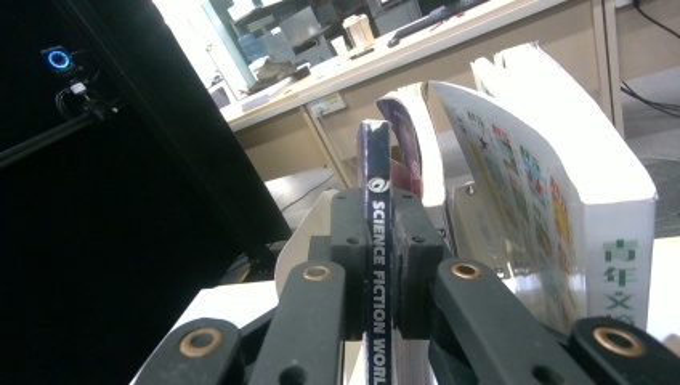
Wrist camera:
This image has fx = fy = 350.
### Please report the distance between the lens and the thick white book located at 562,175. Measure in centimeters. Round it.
roughly 12 cm

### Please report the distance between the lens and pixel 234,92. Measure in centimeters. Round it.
roughly 439 cm

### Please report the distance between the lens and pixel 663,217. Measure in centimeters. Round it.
roughly 111 cm

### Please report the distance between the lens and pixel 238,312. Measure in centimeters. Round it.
roughly 58 cm

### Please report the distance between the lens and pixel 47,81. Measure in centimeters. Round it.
roughly 120 cm

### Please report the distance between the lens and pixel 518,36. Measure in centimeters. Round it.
roughly 125 cm

